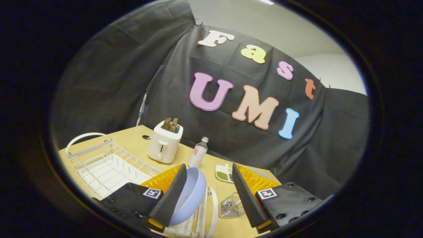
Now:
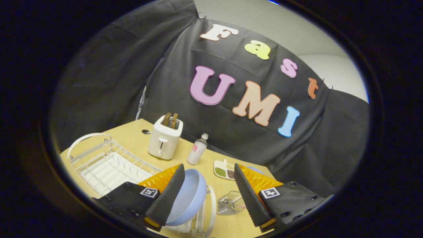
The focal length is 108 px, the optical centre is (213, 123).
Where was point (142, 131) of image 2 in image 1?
[142, 136]
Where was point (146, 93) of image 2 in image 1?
[146, 100]
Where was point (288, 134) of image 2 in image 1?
[289, 136]
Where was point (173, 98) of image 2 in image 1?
[173, 104]
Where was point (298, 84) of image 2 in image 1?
[296, 86]
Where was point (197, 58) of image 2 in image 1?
[195, 64]
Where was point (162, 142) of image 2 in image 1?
[162, 145]
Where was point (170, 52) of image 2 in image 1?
[169, 59]
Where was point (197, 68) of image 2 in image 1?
[196, 74]
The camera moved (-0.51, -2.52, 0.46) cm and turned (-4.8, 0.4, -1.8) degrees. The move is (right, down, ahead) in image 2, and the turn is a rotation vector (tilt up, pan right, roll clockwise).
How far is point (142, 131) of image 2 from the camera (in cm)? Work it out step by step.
Same point in image 1: (142, 136)
Lens distortion: too large to triangulate
Depth ≈ 57.6 cm
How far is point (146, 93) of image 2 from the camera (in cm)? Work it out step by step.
Same point in image 1: (146, 100)
Lens distortion: too large to triangulate
Depth ≈ 74.3 cm
